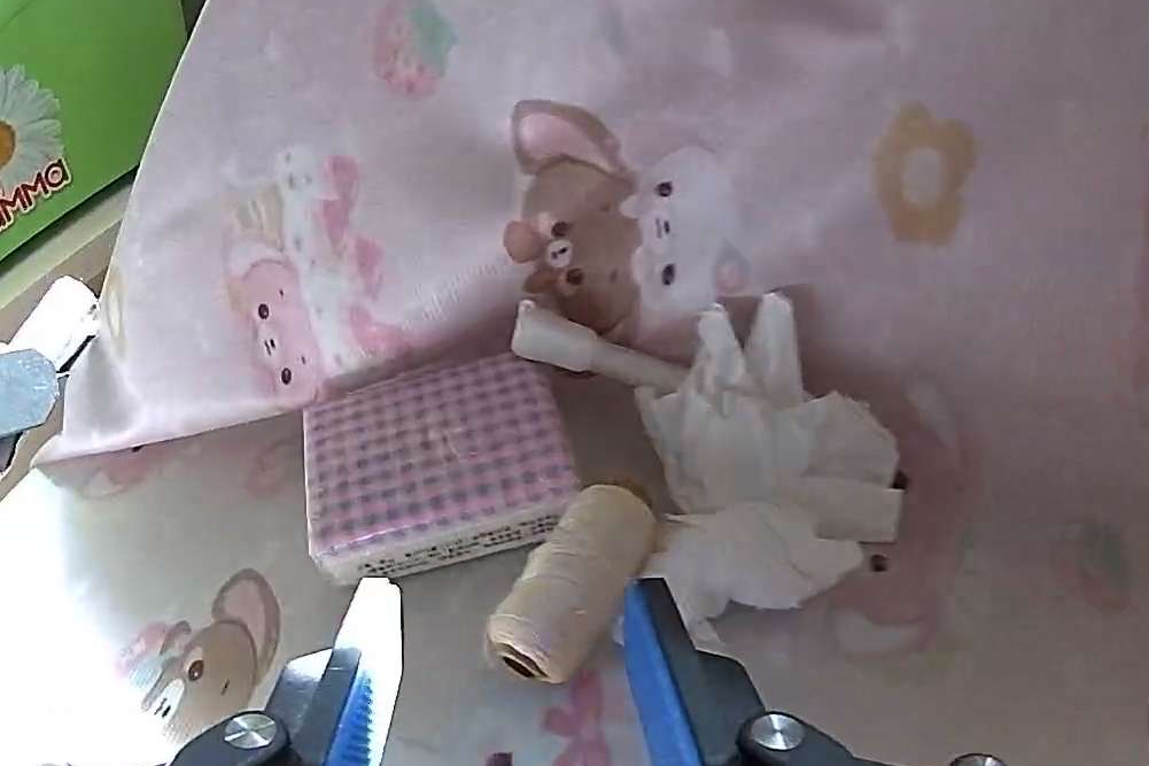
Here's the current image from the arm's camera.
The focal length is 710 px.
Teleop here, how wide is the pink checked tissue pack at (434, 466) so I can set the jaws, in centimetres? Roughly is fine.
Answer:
7 centimetres
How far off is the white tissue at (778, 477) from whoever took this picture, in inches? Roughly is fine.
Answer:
7 inches
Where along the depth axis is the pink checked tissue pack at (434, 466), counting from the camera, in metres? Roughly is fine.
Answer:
0.18 metres
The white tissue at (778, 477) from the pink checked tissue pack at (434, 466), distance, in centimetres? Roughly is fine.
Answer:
9 centimetres
